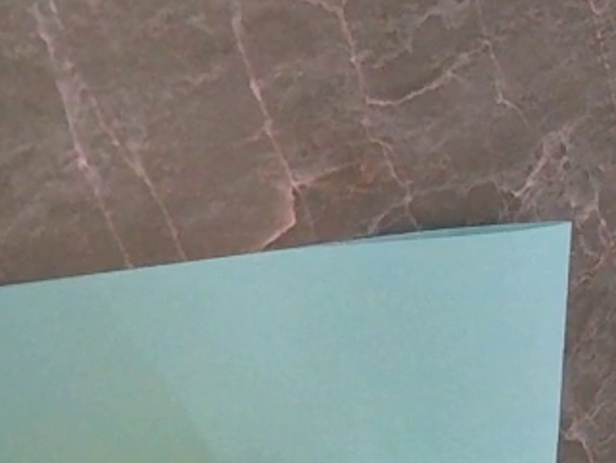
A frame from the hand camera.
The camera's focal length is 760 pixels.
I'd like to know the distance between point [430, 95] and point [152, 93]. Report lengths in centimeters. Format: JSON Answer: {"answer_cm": 3.9}
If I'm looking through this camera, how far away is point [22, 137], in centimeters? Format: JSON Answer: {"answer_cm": 7.2}
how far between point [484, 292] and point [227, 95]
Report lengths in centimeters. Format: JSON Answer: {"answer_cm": 4.8}
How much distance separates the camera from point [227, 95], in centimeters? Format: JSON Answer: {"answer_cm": 8.4}
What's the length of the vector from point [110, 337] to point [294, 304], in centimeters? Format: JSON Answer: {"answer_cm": 2.3}
